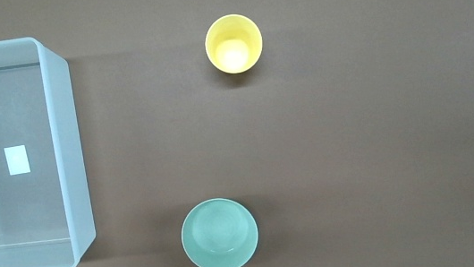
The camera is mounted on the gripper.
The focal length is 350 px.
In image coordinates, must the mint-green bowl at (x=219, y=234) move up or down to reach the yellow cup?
up
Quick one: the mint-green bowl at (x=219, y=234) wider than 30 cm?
no
